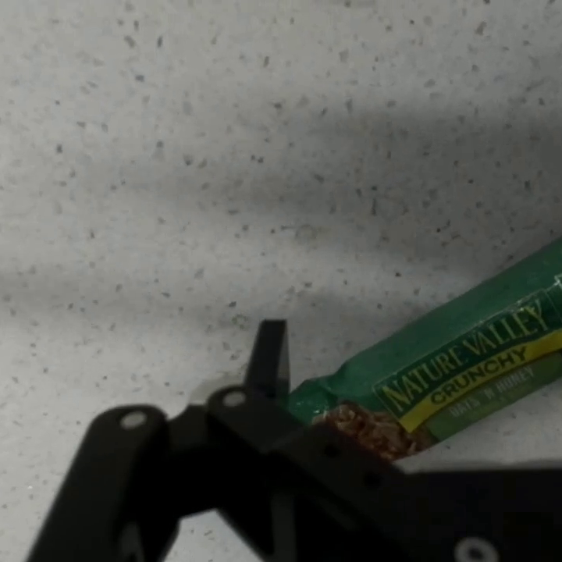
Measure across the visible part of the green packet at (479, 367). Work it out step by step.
Physical size ≈ 4.1 cm
Edges: (443, 305), (502, 408)
Size in the image = √((502 − 443)² + (408 − 305)²) = 119 px
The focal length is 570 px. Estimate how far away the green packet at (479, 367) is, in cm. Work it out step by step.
Distance = focal length × physical size / size in the image = 570 × 4.1 / 119 = 19.6 cm
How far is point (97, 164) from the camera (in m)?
0.178
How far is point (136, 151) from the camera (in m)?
0.176
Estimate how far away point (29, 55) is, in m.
0.162
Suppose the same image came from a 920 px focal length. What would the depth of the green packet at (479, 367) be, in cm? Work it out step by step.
Distance = focal length × physical size / size in the image = 920 × 4.1 / 119 = 31.7 cm
